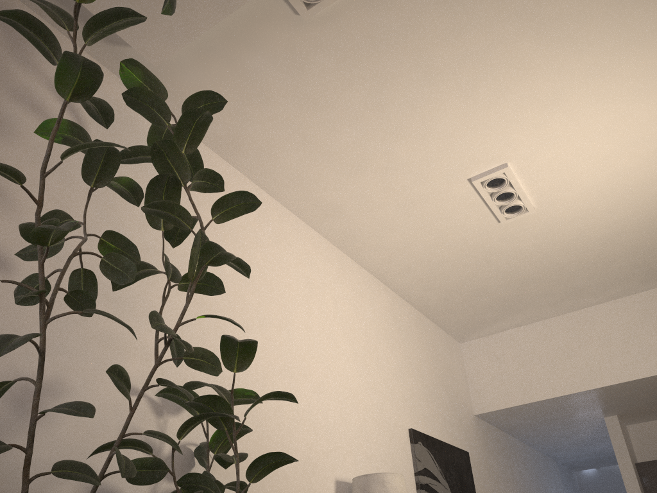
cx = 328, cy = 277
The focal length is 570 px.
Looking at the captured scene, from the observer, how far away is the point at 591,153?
3.72 meters

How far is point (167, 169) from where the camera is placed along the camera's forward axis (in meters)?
2.09

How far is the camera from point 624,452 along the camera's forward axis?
6.22 m

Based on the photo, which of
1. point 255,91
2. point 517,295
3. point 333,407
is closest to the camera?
point 255,91

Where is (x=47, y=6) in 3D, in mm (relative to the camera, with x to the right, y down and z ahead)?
(-795, -765, 1604)

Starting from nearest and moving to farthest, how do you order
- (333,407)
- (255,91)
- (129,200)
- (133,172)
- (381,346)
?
(129,200), (133,172), (255,91), (333,407), (381,346)

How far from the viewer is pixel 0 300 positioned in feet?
6.67

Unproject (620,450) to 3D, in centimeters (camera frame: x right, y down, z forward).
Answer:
(321, 190, 625)

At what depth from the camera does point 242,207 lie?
82.6 inches

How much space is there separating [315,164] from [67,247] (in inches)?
68.8

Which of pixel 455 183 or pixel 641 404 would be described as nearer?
pixel 455 183

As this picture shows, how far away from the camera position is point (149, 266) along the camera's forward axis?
6.84 feet

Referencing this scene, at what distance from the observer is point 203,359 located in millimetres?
1919

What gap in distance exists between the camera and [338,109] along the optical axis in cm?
325

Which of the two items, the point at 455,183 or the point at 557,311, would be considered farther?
the point at 557,311

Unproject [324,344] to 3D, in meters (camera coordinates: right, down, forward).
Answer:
(-0.03, 0.45, 3.86)

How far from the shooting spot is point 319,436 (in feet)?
11.3

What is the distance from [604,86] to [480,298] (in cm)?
258

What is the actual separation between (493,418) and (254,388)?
12.9ft

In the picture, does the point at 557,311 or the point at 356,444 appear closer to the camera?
the point at 356,444

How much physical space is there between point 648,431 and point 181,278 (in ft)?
21.7

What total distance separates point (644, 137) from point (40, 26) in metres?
3.50

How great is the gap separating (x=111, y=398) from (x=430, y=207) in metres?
2.64
